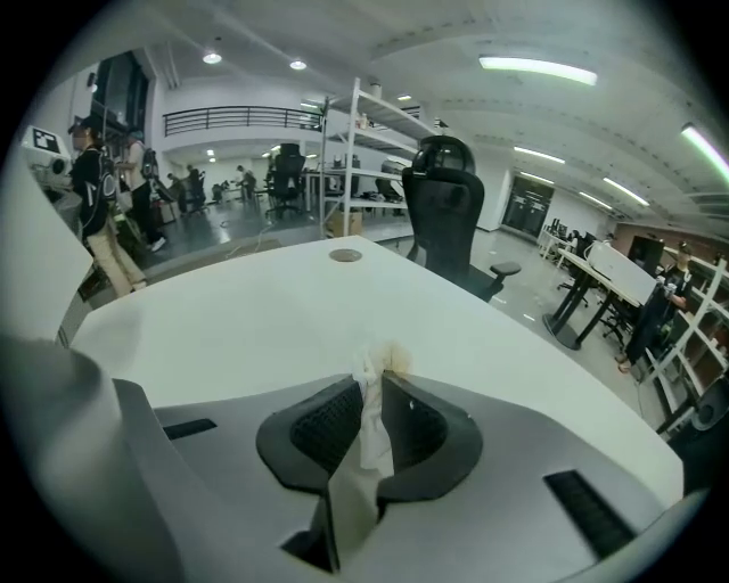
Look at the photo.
Q1. Which is closer: the tissue at x=370, y=428, the spot at x=382, y=237? Reply in plain English.
A1. The tissue at x=370, y=428 is in front.

Q2. Which is closer: the spot at x=243, y=333, the spot at x=467, y=254? Reply in plain English.
A2. The spot at x=243, y=333 is in front.

Q3. Which is closer: the spot at x=483, y=305, the spot at x=399, y=227? Reply in plain English.
A3. The spot at x=483, y=305 is in front.

Q4. Which is closer: the spot at x=301, y=205, the spot at x=521, y=284? Reply in plain English.
A4. The spot at x=521, y=284 is in front.

Q5. Let me check the distance from the tissue at x=370, y=428 to the spot at x=301, y=205. Answer in m. Reply in plain English.
A5. Best guess: 3.54 m.

